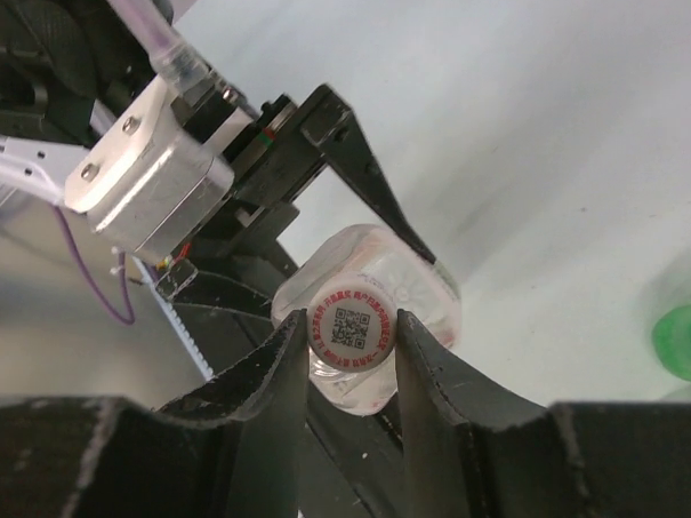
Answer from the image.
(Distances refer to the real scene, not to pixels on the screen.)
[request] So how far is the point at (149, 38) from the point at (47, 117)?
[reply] Roughly 14.9 cm
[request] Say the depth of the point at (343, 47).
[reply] Roughly 54.5 cm
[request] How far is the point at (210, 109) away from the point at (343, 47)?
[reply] Roughly 46.2 cm
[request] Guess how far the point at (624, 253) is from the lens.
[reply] Roughly 39.4 cm
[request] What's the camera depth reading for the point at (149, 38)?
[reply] Roughly 12.6 cm
